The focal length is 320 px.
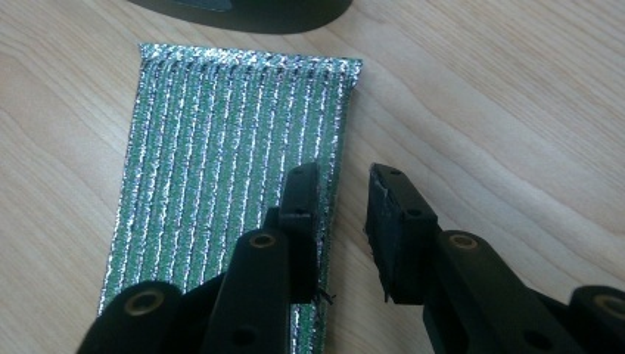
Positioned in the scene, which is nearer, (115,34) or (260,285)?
(260,285)

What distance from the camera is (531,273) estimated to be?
0.125 m

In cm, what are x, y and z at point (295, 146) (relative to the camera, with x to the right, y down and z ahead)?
(-0.6, -1.1, 11.6)

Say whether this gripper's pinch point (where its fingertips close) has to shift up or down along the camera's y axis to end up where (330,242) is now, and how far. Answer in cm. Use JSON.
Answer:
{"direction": "down", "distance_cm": 2.0}

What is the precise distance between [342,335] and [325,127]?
0.083 meters

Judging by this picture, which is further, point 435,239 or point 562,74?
point 562,74

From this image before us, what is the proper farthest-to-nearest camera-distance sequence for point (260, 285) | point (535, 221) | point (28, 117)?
point (28, 117)
point (535, 221)
point (260, 285)

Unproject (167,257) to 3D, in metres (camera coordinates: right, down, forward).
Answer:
(-0.052, 0.029, 0.115)

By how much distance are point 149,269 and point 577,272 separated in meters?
0.162

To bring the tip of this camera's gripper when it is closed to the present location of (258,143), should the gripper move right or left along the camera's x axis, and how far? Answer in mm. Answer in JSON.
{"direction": "left", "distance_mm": 28}

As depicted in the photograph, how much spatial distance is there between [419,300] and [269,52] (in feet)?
0.358

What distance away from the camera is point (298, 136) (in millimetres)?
116

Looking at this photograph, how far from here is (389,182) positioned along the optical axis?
0.090 metres

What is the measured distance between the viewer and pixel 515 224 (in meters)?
0.128

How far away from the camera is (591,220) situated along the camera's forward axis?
126mm

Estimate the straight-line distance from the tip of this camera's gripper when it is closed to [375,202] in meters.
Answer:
0.020

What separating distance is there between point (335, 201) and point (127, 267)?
0.269 ft

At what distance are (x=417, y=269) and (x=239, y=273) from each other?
0.043 m

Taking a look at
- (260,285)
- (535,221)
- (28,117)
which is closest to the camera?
(260,285)

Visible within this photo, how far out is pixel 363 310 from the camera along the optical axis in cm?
12.9

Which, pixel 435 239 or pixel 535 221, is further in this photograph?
pixel 535 221

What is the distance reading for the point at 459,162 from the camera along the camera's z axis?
13.2 centimetres

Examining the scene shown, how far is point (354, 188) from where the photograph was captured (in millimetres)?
133

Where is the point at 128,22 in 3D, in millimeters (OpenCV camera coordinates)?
(-86, -72, 149)

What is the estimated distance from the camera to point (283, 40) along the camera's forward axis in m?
0.143

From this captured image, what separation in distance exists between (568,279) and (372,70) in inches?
4.52

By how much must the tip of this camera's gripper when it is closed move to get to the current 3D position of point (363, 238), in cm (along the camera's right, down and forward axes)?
(1.2, 1.9, 1.9)
